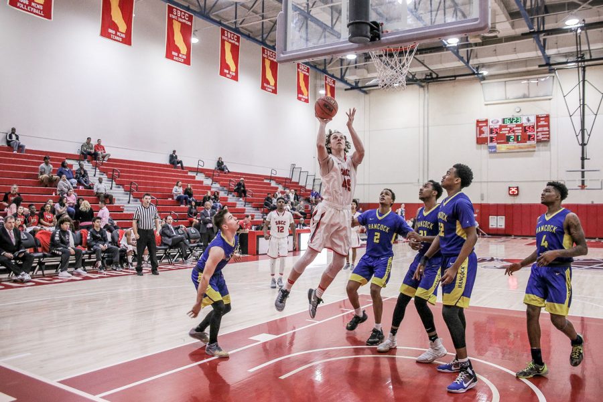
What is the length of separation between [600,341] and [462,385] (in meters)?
2.63

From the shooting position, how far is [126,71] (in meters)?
18.0

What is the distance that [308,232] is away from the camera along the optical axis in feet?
57.3

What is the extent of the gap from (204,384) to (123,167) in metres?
15.0

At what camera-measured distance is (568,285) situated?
4137mm

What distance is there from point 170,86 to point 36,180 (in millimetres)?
7773

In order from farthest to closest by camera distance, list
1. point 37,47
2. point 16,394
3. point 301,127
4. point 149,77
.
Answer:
1. point 301,127
2. point 149,77
3. point 37,47
4. point 16,394

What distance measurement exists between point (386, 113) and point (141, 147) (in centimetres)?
1536

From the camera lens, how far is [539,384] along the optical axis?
387 cm

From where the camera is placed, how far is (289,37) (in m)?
6.74

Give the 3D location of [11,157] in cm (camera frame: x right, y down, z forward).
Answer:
(-878, -132, 1404)

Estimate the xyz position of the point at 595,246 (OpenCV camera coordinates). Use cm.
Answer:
(1248, 193, 1972)

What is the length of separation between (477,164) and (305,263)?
23.0m

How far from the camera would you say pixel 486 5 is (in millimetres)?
5438

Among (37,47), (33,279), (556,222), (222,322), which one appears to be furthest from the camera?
(37,47)

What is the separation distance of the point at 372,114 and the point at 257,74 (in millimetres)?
8304

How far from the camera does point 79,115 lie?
16562mm

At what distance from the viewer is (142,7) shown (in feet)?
60.5

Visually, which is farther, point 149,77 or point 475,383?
point 149,77

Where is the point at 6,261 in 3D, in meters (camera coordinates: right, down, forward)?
(-5.53, 1.13, 8.70)

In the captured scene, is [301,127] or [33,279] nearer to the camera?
[33,279]

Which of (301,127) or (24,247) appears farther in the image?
(301,127)

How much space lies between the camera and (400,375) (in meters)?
4.10
